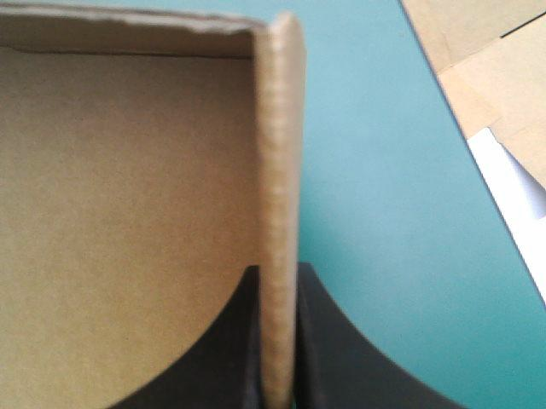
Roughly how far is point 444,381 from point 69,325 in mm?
217

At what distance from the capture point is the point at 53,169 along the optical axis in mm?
161

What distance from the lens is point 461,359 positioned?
0.863ft

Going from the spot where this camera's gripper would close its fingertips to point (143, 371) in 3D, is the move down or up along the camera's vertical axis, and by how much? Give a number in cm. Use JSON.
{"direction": "down", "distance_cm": 4.8}

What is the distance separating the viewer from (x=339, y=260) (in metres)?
0.272

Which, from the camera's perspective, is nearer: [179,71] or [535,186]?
[179,71]

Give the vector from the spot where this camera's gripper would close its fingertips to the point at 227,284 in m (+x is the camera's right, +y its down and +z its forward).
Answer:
(-0.019, 0.008, 0.049)

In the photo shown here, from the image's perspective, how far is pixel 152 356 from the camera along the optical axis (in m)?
0.178

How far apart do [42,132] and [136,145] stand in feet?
0.115

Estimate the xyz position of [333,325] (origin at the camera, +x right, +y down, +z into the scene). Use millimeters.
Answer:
(13, 29, 86)

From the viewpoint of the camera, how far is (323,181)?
276 mm

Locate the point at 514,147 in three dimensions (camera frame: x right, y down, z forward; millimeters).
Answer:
(298, -46, 524)

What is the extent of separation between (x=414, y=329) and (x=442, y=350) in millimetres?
20

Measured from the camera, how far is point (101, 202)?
0.537 feet

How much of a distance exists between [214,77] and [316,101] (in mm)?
139

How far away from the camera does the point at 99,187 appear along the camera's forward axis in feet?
0.533

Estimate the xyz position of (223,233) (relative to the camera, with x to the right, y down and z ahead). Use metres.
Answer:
(-0.019, 0.019, 0.166)

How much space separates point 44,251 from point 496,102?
0.537 m

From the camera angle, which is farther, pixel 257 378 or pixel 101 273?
pixel 101 273

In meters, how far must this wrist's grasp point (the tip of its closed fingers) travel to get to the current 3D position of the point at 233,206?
0.051

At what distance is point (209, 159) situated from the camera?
6.30 inches

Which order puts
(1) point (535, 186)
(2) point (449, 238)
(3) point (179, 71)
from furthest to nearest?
(1) point (535, 186)
(2) point (449, 238)
(3) point (179, 71)

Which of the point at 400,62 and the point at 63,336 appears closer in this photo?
the point at 63,336

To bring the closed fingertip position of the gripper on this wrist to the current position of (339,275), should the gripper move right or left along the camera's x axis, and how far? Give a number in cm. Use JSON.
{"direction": "right", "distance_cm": 4.2}

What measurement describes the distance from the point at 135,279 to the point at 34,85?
8.2cm

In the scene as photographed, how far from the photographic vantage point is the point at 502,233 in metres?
0.273

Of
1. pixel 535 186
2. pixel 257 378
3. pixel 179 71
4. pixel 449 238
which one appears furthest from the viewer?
pixel 535 186
